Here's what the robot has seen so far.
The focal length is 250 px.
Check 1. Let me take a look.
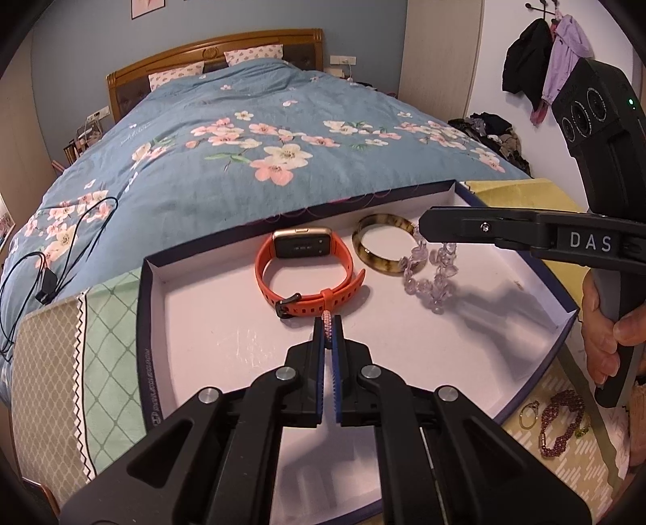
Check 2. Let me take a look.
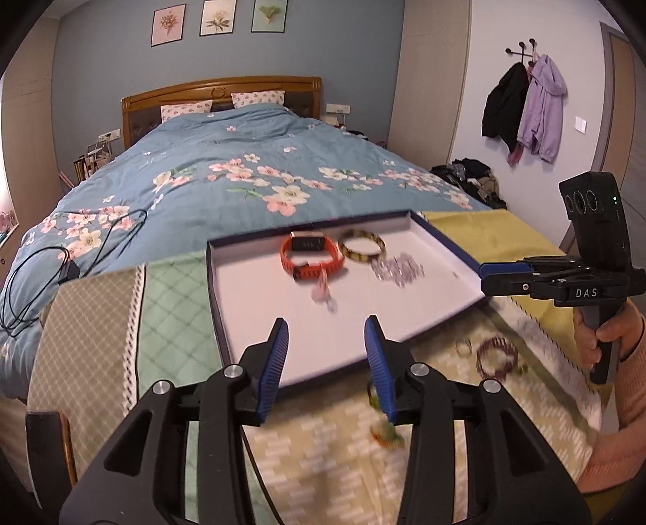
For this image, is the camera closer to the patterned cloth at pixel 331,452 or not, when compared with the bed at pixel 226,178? yes
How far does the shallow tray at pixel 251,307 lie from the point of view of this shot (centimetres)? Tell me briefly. 23.1 cm from the camera.
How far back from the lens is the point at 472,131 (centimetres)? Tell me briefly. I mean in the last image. Around 153.0 cm.
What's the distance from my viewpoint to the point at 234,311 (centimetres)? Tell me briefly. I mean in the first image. 15.6 cm from the camera.
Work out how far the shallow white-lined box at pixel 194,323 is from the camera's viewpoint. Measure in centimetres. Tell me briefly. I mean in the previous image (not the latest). About 14.8 cm.
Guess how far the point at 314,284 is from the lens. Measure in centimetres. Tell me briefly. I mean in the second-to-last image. 17.4 cm, roughly.
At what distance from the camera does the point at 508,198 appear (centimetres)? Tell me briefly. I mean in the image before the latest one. Around 27.3 cm.
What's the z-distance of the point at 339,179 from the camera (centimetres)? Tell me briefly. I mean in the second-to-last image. About 40.2 cm from the camera.
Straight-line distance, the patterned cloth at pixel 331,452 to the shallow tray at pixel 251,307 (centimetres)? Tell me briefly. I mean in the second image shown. About 15.1 cm.
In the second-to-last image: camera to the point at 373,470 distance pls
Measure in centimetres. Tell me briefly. Approximately 9.4 cm.
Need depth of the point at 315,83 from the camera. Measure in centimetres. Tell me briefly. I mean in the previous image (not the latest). Roughly 116.7 cm from the viewpoint.
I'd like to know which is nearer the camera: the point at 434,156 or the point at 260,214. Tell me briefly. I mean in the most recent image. The point at 260,214, it seems.
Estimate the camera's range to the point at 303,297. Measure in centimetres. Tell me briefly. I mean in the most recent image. 25.0 cm.
